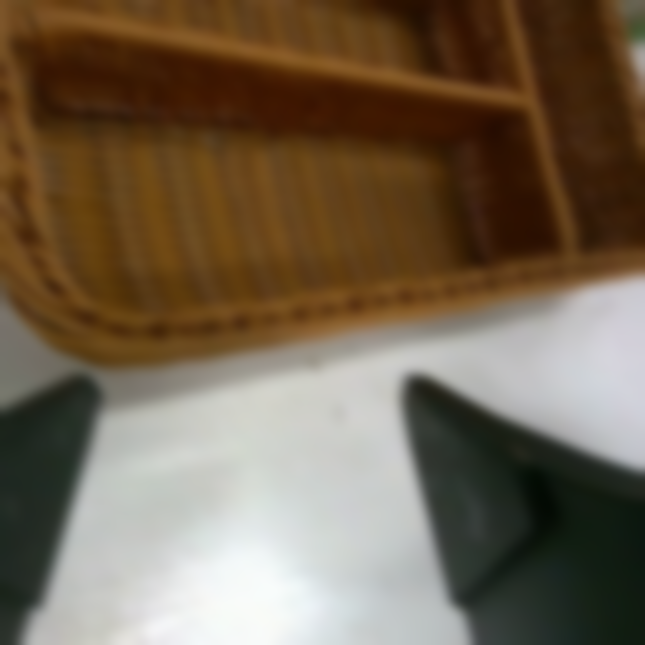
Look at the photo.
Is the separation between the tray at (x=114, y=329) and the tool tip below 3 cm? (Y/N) N
